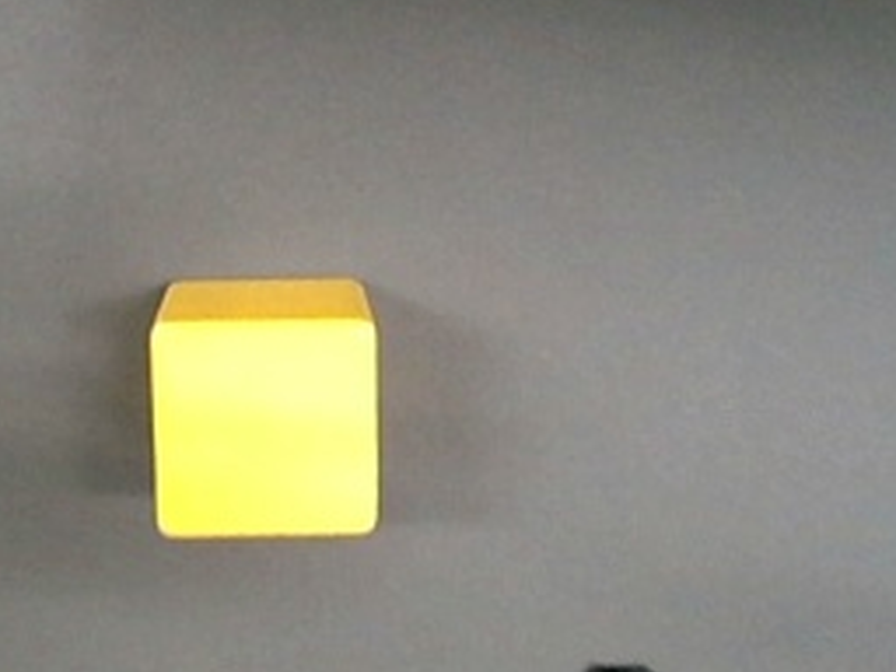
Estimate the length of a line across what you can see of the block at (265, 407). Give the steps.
Physical span ≈ 5.0 cm
Edge pixels: (152, 407), (379, 407)
Span in pixels = 379 − 152 = 227 px
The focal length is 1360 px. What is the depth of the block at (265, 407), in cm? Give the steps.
Depth = focal length × physical span ÷ span in pixels = 1360 × 5.0 ÷ 227 = 30.0 cm
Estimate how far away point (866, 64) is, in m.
0.339
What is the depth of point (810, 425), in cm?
35.2
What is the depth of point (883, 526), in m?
0.356
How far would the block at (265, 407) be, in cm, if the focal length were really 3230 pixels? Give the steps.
Depth = focal length × physical span ÷ span in pixels = 3230 × 5.0 ÷ 227 = 71.1 cm
